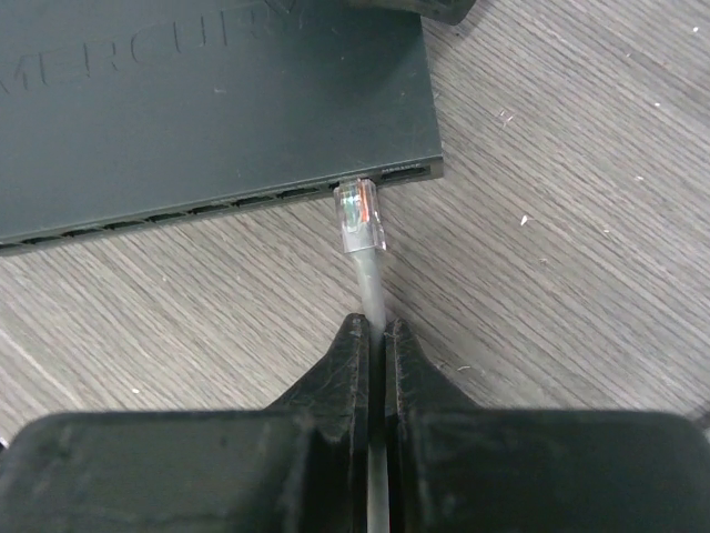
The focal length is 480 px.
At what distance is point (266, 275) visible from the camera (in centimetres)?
16.1

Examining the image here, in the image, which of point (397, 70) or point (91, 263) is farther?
point (91, 263)

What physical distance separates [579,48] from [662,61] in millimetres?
25

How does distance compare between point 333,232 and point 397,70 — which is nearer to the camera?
point 397,70

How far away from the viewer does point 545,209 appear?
0.145 meters

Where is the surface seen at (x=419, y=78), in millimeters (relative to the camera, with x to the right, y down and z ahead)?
(18, -51, 130)

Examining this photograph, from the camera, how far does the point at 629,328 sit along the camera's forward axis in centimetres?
13.8

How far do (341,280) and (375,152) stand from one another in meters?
0.045

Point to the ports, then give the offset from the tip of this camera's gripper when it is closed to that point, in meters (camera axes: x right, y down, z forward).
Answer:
[259, 200], offset (-0.037, -0.040, 0.000)

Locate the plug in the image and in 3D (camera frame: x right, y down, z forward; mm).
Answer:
(361, 217), at (2, -14, 135)

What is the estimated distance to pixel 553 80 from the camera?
0.147 metres

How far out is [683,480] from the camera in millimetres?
30

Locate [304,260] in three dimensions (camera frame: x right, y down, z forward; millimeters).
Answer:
(-16, -2, 159)

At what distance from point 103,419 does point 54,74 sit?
150 mm

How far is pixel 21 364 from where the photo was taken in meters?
0.176

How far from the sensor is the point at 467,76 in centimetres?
15.2

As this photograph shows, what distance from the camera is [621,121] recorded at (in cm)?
14.2

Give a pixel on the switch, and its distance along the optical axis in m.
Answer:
[182,100], 0.142 m

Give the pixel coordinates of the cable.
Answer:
(372,291)

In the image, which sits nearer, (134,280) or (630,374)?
(630,374)
